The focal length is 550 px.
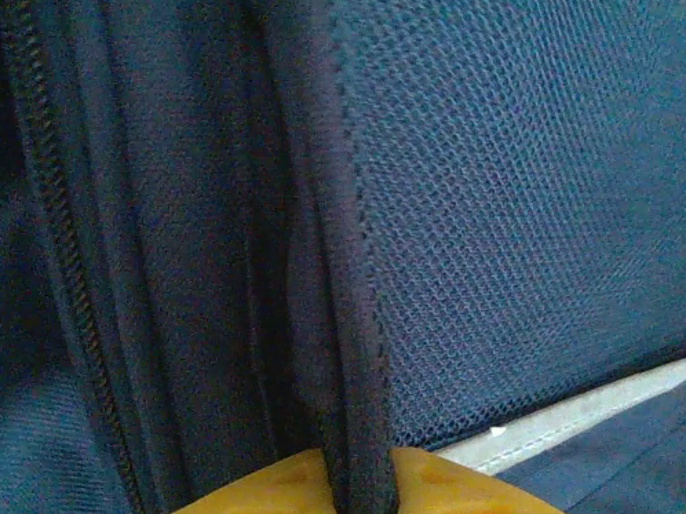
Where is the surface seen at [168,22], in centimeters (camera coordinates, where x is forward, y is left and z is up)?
(8.1, 2.6, 3.4)

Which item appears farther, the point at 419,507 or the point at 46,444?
the point at 46,444

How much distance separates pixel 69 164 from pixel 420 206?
2.17 inches

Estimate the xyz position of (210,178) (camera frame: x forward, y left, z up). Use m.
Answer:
(0.086, 0.021, 0.012)

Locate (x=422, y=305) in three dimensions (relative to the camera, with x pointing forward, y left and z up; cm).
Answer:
(9.2, -1.3, -0.8)

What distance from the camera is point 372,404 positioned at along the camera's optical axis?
0.244 feet

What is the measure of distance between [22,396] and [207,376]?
52 millimetres

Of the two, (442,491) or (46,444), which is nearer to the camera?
(442,491)

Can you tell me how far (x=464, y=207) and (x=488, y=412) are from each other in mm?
43

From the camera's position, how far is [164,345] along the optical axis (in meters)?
0.089

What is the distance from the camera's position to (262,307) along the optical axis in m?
0.092

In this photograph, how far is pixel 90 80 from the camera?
79 mm

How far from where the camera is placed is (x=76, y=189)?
8.4 centimetres

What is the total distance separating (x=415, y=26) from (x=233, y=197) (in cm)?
3.9

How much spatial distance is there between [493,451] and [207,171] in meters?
0.077

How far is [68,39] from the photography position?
0.257 feet

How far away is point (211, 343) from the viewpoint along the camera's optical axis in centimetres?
9.2

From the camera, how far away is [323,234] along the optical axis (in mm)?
73

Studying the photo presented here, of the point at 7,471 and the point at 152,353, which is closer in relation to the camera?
the point at 152,353

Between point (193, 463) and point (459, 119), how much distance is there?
7.5 cm

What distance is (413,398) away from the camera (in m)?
0.094
